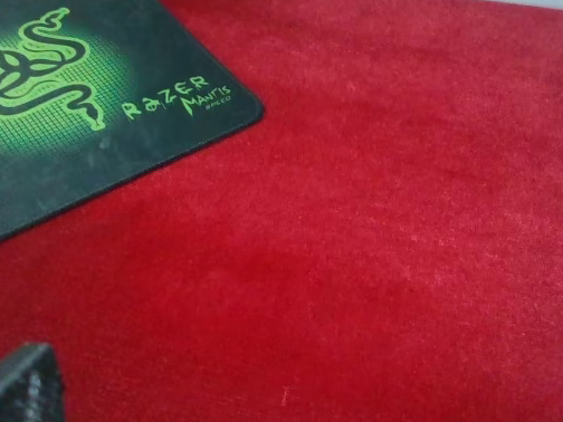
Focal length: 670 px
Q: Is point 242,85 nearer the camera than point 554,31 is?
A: Yep.
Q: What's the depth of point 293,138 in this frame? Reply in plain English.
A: Depth: 19.9 inches.
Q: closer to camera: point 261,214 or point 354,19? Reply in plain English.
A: Going with point 261,214.
